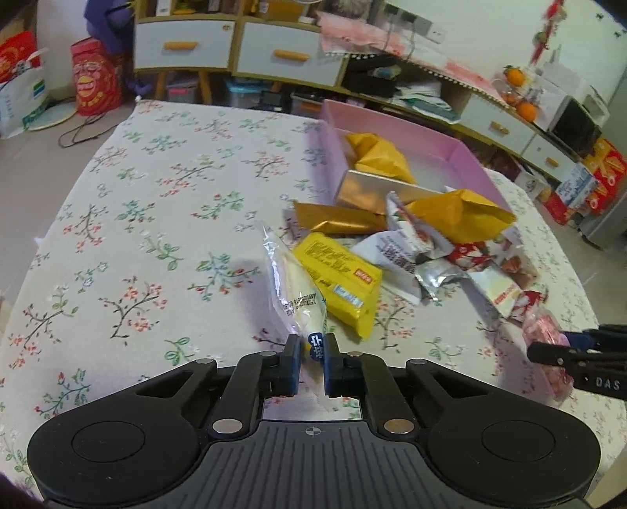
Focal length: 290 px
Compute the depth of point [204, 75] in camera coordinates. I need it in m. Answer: 0.848 m.
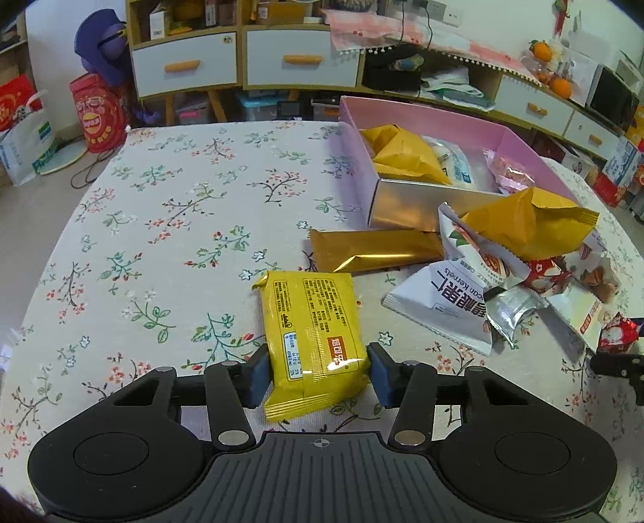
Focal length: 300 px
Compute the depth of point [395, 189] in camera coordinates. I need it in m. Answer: 0.200 m.
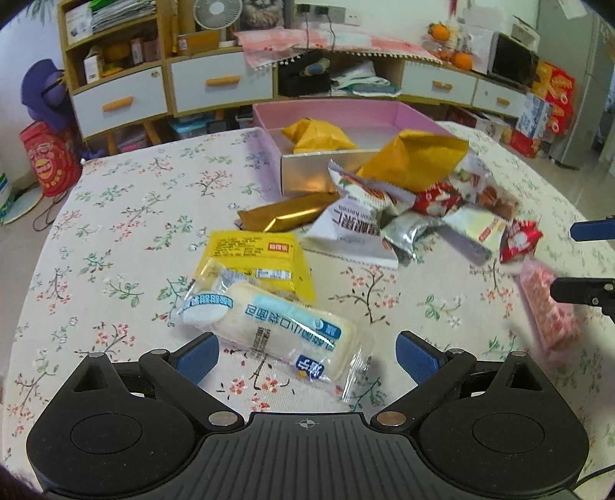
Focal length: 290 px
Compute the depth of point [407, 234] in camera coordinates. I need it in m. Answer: 0.225 m.
